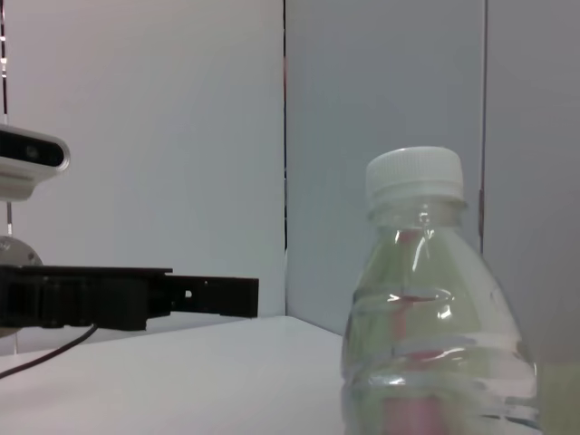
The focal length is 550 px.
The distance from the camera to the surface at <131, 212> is 78.3 centimeters.
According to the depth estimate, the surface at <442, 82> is 59.7 centimeters from the camera.
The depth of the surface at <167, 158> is 80.0 centimeters.
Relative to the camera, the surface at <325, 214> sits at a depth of 80.0 centimeters.
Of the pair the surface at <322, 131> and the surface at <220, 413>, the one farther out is the surface at <322, 131>.
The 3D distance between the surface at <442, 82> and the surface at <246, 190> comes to 37.0 centimeters.
